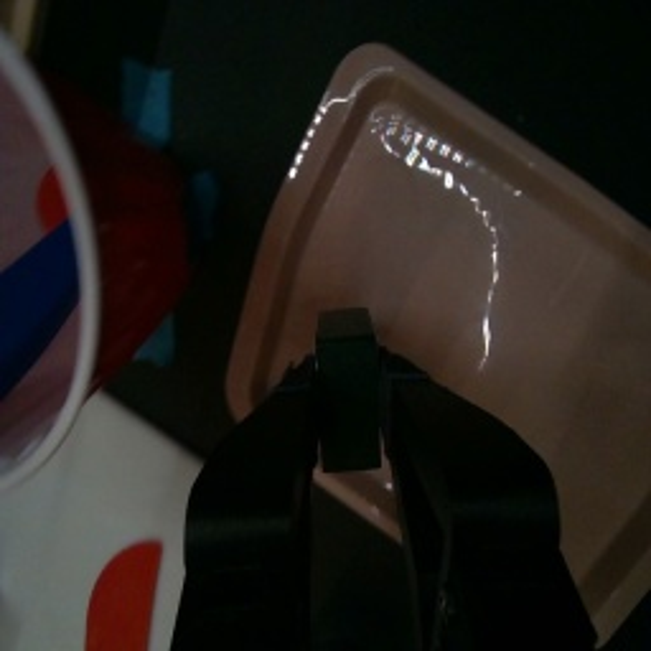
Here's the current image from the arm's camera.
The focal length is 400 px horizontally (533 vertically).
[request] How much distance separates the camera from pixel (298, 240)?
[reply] Pixel (298, 240) sits about 18.6 cm away.
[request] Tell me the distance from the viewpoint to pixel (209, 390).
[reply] Pixel (209, 390) sits about 20.8 cm away.
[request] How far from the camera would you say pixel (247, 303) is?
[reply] 18.8 cm.
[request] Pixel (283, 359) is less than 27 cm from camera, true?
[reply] yes
